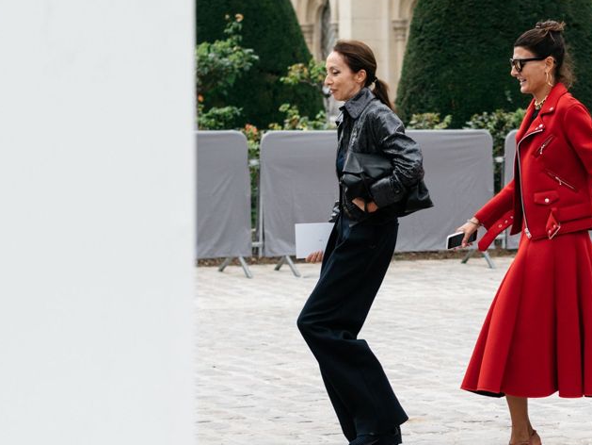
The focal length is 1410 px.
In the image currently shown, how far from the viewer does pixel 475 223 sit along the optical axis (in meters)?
5.86

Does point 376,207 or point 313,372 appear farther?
point 313,372

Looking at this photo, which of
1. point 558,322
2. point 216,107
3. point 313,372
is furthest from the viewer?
point 216,107

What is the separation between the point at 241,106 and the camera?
18.3 metres

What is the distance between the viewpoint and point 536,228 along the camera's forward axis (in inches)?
217

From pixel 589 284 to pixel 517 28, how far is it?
41.1ft

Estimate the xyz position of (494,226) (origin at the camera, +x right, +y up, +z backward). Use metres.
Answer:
(0.82, -0.02, -5.91)

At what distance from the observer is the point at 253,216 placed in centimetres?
1470

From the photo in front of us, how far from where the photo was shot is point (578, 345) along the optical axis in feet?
17.5

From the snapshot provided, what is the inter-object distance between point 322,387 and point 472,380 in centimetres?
224

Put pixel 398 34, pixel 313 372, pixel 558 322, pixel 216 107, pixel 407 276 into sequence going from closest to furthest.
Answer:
pixel 558 322, pixel 313 372, pixel 407 276, pixel 216 107, pixel 398 34

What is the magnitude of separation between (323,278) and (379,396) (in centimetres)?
54

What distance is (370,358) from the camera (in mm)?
5912

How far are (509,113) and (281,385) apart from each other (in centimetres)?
994

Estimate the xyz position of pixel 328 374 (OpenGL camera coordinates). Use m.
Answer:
(0.13, -0.63, -5.88)

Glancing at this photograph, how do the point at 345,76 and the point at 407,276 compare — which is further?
the point at 407,276

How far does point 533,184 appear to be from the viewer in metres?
5.55

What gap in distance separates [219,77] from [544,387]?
1235 cm

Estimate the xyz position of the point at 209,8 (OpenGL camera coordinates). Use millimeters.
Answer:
(-1138, 2815, -18584)

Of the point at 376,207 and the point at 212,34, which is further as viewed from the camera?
the point at 212,34

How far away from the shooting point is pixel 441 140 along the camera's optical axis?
1481 cm

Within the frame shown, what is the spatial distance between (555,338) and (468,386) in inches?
15.0

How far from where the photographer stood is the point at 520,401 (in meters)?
5.45
